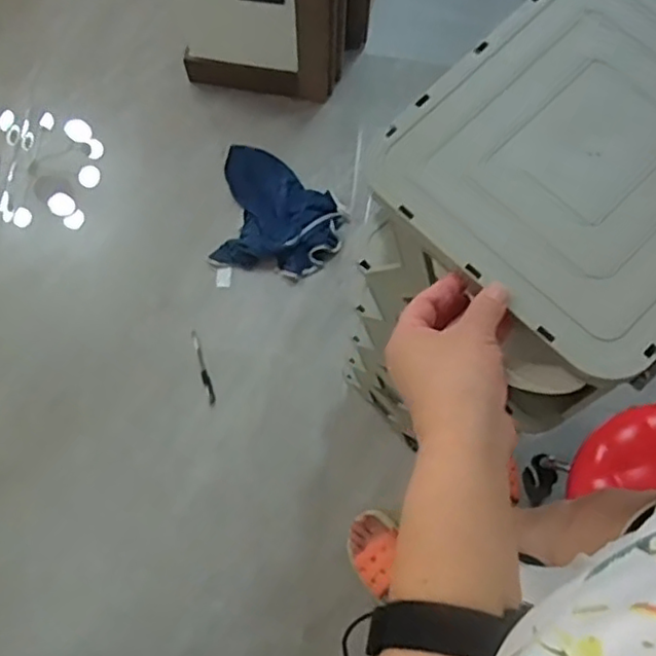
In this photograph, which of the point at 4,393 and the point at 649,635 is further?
the point at 4,393

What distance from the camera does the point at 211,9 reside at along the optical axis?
48.67 inches

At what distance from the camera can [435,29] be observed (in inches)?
61.21

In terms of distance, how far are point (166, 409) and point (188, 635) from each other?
0.404 metres

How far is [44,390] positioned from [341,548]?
24.95 inches

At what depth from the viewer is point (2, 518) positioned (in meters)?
1.197

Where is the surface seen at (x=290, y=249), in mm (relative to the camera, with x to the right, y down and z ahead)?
(-73, -154, 1304)

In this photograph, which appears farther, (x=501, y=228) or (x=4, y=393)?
(x=4, y=393)

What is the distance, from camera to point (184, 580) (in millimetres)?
1195

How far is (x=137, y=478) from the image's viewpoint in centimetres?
123.0

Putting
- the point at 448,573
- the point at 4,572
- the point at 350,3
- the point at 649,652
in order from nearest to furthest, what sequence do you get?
the point at 649,652
the point at 448,573
the point at 4,572
the point at 350,3

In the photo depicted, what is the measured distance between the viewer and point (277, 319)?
1.322m

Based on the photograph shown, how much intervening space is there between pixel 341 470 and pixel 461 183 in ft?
2.975

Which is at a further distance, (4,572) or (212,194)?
(212,194)

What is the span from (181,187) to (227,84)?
258mm

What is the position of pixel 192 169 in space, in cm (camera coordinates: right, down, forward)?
(-27.6, -32.4, 135.9)

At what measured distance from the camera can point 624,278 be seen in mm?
430

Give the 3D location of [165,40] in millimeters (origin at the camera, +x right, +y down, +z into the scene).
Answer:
(-329, -581, 1346)

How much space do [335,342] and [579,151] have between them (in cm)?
90.4

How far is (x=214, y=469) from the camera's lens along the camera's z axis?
1.242m

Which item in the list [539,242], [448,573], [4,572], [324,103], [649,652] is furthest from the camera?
[324,103]

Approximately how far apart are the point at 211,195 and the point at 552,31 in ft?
3.141

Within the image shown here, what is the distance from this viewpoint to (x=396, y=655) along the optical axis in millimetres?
297
